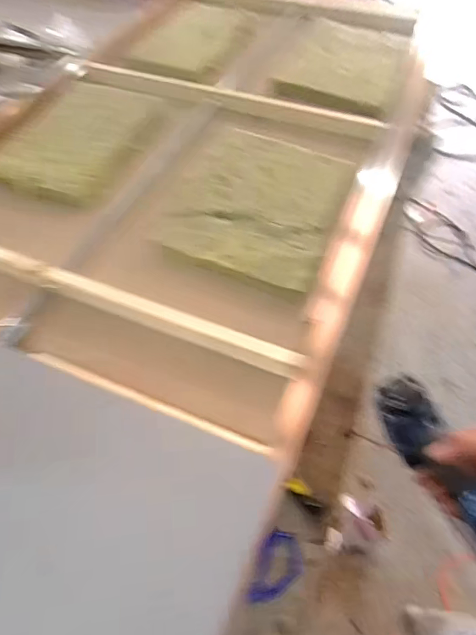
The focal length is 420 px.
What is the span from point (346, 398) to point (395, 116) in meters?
0.81

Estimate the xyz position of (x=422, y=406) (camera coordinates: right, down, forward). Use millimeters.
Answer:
(211, 102, 485)

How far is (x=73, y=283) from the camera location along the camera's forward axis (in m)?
0.77

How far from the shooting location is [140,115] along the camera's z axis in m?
1.19

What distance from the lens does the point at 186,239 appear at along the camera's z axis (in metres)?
0.85

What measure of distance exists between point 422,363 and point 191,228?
1.44 metres

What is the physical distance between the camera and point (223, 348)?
711mm

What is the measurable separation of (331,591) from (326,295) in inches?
41.55

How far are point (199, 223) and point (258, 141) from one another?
342mm

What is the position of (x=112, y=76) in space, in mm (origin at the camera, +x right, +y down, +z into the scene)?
(-372, -712, 1256)

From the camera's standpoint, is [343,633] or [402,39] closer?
[343,633]

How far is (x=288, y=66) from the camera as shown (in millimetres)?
1299

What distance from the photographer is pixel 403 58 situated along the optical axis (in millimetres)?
1345

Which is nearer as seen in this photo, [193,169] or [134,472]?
[134,472]

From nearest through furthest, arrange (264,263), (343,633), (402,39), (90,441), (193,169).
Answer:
(90,441) → (264,263) → (193,169) → (343,633) → (402,39)

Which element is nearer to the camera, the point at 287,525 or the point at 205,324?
the point at 287,525

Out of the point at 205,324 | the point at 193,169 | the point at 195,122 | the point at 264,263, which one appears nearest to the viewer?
the point at 205,324

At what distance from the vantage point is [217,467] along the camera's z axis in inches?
26.03

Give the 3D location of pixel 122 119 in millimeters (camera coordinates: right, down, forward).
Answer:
(-321, -549, 1175)

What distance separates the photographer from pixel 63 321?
0.77m

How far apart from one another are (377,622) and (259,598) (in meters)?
0.93

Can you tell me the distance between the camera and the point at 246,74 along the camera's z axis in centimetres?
131.2

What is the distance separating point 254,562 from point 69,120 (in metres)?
1.13
